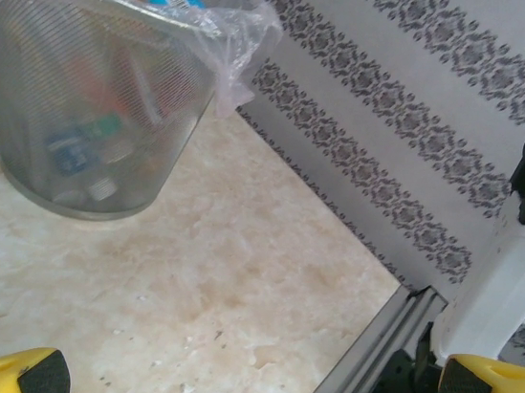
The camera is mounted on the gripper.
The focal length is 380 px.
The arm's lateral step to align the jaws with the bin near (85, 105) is 15.3 centimetres left.
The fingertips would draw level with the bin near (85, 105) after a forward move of 28.6 centimetres.
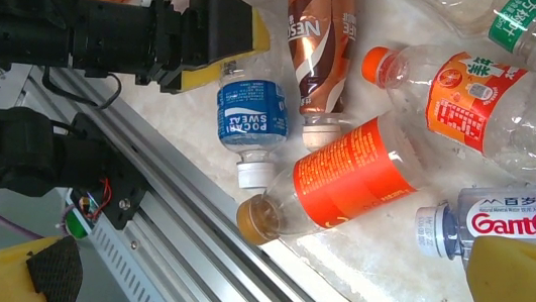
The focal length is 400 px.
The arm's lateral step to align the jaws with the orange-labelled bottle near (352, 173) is 5.4 centimetres right.
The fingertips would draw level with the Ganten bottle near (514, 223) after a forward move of 9.6 centimetres.
